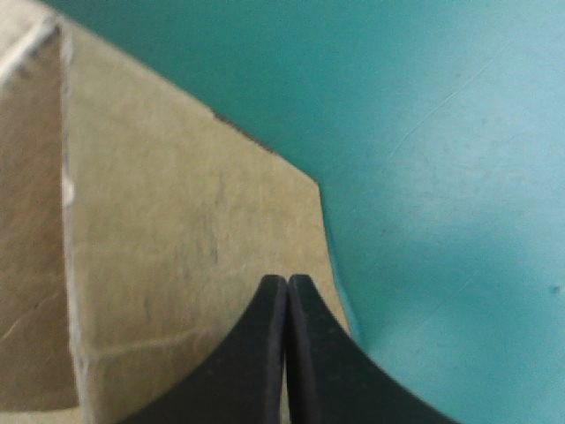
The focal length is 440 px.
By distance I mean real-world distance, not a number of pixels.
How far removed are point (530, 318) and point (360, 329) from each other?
84mm

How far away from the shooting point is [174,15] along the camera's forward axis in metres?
0.313

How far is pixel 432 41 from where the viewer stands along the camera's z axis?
24.0cm

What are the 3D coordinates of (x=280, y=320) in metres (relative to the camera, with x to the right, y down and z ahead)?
(0.000, 0.028, 0.094)

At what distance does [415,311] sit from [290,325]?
0.155 m

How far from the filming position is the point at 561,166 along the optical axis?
211mm

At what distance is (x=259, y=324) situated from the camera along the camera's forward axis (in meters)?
0.090

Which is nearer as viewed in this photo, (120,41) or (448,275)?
(448,275)

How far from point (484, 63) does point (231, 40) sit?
15.6cm

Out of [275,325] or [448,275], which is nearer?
[275,325]

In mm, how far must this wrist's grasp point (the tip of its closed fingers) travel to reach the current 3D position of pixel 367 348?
140

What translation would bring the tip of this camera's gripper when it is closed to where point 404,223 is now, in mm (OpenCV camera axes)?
(66, -14, 117)

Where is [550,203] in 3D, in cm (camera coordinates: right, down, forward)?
(12.9, 0.6, 21.2)

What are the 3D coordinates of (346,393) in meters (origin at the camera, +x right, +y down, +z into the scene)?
(0.010, 0.031, 0.067)

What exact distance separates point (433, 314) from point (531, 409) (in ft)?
0.196

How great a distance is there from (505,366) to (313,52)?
20.0 cm

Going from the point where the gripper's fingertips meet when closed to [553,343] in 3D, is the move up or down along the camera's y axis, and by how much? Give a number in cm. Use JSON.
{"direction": "down", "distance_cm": 3.9}

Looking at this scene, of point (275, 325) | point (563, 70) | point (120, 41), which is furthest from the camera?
point (120, 41)

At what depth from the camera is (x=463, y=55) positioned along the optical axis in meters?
0.233

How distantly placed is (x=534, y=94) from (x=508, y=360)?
5.18 inches

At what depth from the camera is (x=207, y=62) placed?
299 millimetres

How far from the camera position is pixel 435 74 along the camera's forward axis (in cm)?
23.8

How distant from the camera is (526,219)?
0.216 m

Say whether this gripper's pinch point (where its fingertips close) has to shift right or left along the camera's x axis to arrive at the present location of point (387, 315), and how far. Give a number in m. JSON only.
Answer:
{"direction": "right", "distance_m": 0.056}

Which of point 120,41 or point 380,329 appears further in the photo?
point 120,41

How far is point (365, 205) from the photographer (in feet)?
0.816

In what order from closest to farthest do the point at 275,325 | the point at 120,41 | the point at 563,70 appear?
the point at 275,325, the point at 563,70, the point at 120,41
